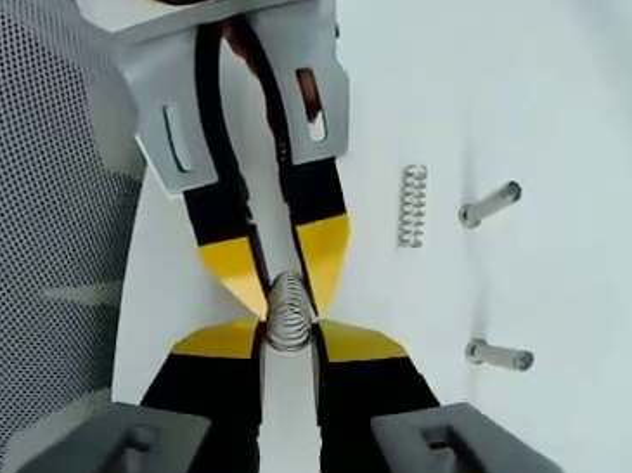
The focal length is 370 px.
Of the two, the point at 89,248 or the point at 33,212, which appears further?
the point at 89,248

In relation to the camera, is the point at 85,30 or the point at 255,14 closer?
the point at 255,14

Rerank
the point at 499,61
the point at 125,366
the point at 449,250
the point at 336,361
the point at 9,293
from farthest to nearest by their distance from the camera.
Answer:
the point at 499,61, the point at 449,250, the point at 125,366, the point at 9,293, the point at 336,361

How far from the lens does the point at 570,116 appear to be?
27.4 centimetres

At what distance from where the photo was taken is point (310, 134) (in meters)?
0.128

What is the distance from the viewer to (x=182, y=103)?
117mm

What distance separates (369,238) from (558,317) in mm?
165

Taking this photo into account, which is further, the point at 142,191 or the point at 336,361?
the point at 142,191

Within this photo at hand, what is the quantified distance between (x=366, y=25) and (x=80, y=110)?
23.9 centimetres

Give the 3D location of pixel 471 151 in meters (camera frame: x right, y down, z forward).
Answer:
(0.119, -0.060, 0.255)

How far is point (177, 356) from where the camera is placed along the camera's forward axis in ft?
0.299

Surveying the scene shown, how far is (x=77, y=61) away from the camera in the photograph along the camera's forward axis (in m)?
0.183

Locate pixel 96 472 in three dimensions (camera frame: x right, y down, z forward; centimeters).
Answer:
(-3.6, 4.4, 4.6)

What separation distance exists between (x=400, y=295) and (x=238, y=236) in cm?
12.6

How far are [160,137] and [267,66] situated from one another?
4.6cm

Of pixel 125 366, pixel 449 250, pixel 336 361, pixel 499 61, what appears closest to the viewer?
pixel 336 361

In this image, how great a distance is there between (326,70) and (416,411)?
0.355 ft

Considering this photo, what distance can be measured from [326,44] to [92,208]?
0.199m

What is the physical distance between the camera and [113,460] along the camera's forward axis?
0.167 feet

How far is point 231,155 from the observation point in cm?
13.5

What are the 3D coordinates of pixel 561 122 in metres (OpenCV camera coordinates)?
(0.229, -0.092, 0.271)

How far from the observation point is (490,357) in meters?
0.201

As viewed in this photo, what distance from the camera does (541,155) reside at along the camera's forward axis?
26.2cm
